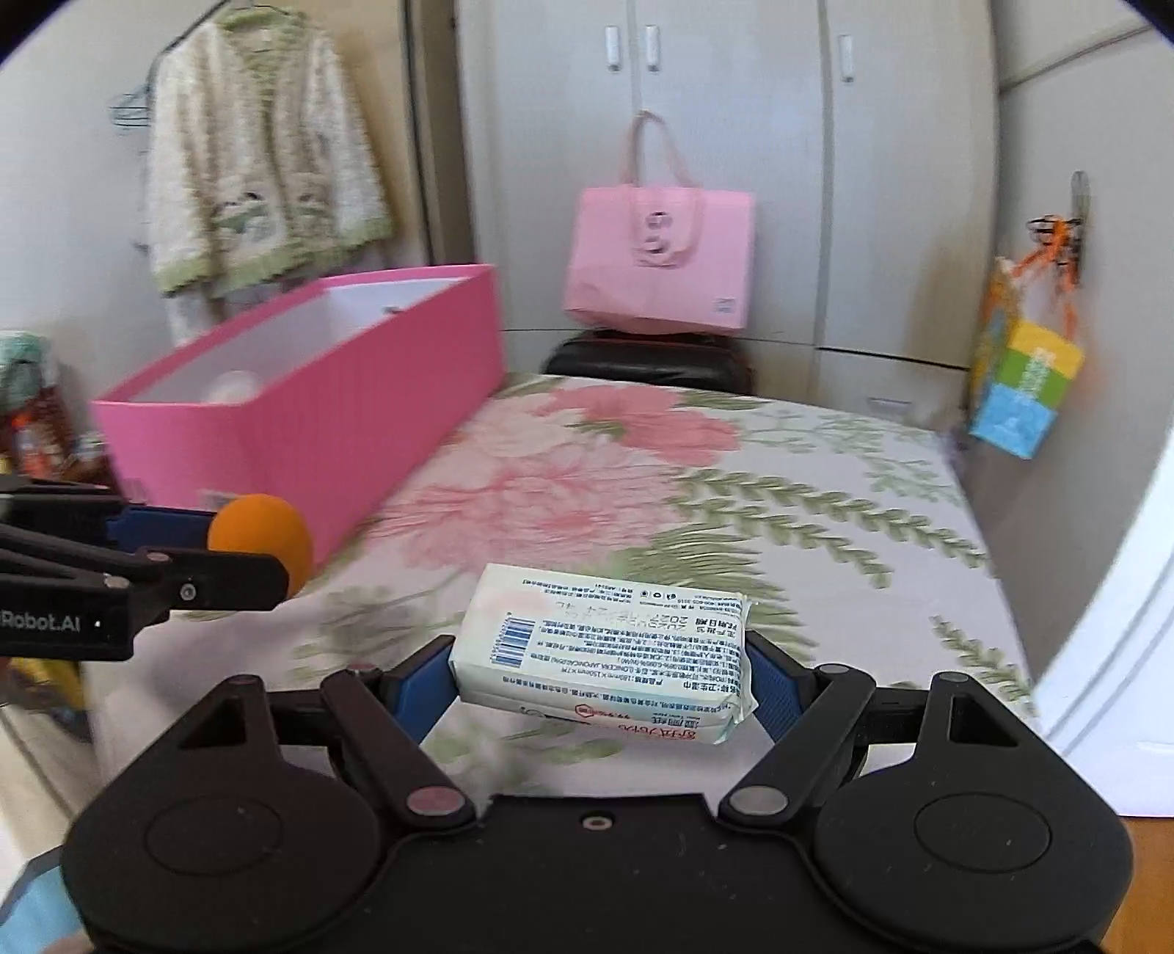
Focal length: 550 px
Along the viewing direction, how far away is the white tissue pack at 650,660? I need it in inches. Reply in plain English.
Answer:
The depth of the white tissue pack at 650,660 is 4.9 inches.
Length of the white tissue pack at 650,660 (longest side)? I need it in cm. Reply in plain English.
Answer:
The true length of the white tissue pack at 650,660, not its pixel size, is 7.1 centimeters.
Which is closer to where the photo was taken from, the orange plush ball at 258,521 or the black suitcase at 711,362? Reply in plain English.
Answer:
Depth-wise, of the orange plush ball at 258,521 and the black suitcase at 711,362, the nearer is the orange plush ball.
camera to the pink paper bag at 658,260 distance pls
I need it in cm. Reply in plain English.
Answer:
Looking through the camera, the pink paper bag at 658,260 is about 85.7 centimeters away.
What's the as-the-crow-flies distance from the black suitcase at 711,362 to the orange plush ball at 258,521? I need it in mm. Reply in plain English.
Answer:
The orange plush ball at 258,521 lies at a distance from the black suitcase at 711,362 of about 817 millimeters.
